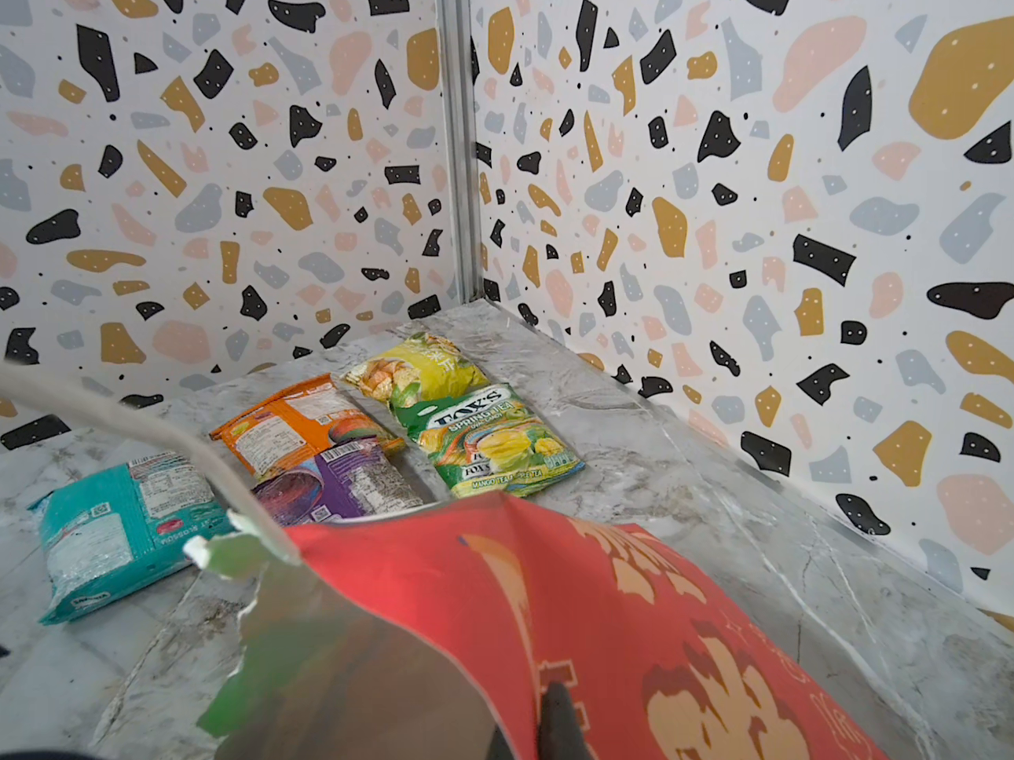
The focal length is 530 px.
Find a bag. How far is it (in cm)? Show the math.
Pixel: (493, 449)
Edges: (441, 475), (528, 409)
Apparent size = sqrt((528 - 441)^2 + (475 - 409)^2) = 109 px
Real size ≈ 10.8 cm
Distance = focal length * real size / apparent size = 530 * 10.8 / 109 = 52.5 cm
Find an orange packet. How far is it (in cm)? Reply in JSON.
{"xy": [309, 417], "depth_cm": 53.2}
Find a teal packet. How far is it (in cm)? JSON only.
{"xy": [121, 518], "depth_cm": 42.8}
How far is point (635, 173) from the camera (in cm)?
56.0
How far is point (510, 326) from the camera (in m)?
0.76
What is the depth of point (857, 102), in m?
0.39
